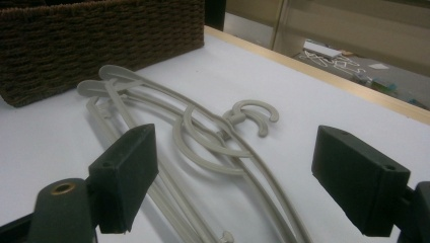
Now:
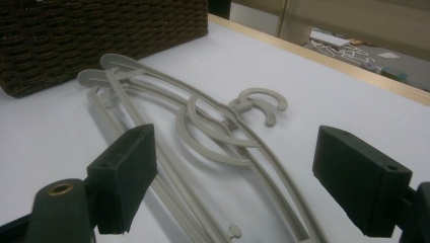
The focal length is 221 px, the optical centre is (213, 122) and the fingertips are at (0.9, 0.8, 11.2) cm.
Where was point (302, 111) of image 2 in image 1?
[293, 123]
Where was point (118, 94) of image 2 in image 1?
[116, 105]
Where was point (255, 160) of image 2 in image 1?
[247, 170]
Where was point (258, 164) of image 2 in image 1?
[251, 173]
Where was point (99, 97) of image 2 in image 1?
[98, 107]
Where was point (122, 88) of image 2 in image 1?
[120, 99]
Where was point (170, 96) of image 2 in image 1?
[167, 107]
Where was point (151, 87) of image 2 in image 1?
[149, 98]
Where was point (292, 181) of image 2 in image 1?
[282, 190]
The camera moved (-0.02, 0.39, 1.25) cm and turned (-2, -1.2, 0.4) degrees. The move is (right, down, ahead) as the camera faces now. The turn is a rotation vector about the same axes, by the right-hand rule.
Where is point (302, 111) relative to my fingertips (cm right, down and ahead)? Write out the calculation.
Same point in image 1: (293, 123)
Lens distortion: small
Without the rotation = (293, 123) rotated by (2, 1.2, -0.4) degrees = (298, 115)
Parallax in x = 298 − 302 = -4 px, too small to triangulate
Depth by eye ≈ 30.4 cm
Right of the camera = (x − centre x) × depth ÷ focal length = (302 − 213) × 30.4 ÷ 221 = 12.2 cm
Down from the camera = (y − centre y) × depth ÷ focal length = (111 − 122) × 30.4 ÷ 221 = -1.5 cm
Offset = (right, down, depth) − fingertips = (12.2, -1.5, 30.4) − (0.9, 0.8, 11.2) = (11.3, -2.3, 19.2) cm
Would the fingertips close on that exact spot? no
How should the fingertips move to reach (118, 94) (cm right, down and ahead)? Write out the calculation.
Same point in image 1: (116, 105)
Lens distortion: small
Without the rotation = (116, 105) rotated by (2, 1.2, -0.4) degrees = (121, 98)
Parallax in y = 98 − 94 = 4 px, too small to triangulate
Depth by eye ≈ 29.6 cm
Right of the camera ≈ -12.9 cm
Down from the camera ≈ -3.8 cm
Offset = (right, down, depth) − fingertips = (-12.9, -3.8, 29.6) − (0.9, 0.8, 11.2) = (-13.8, -4.6, 18.4) cm
Would the fingertips close on that exact spot? no
